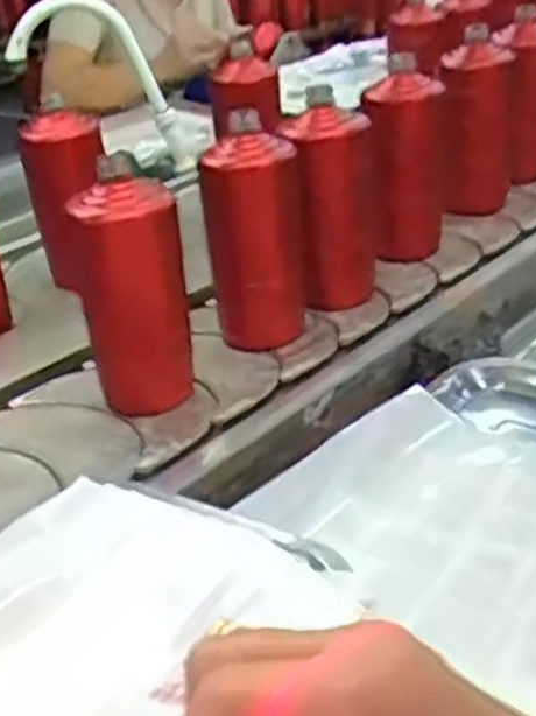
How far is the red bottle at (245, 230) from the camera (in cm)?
76.9
